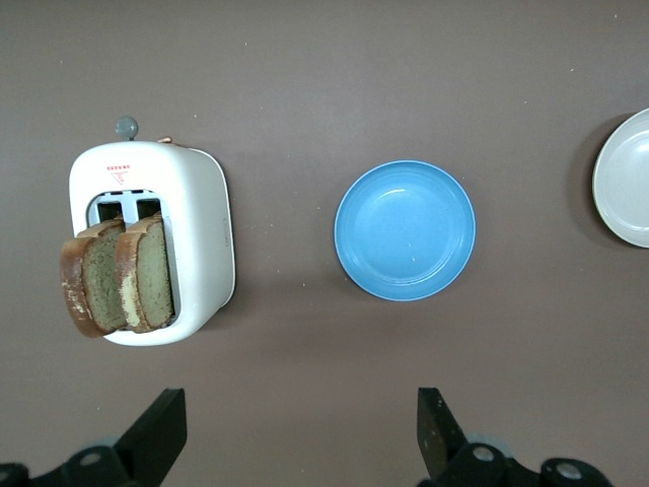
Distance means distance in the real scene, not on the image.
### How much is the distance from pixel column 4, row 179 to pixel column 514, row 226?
That's roughly 29.0 inches.

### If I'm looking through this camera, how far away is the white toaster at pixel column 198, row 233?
That's 16.8 inches.

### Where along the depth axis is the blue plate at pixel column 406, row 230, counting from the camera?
22.2 inches.

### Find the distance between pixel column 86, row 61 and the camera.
Depth: 21.0 inches.

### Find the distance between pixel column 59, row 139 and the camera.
That's 21.6 inches.

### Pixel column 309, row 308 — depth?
Maybe 23.1 inches.

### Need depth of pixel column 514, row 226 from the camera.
The camera is 22.5 inches from pixel column 514, row 226.

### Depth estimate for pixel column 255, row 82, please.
I'd say 21.2 inches.

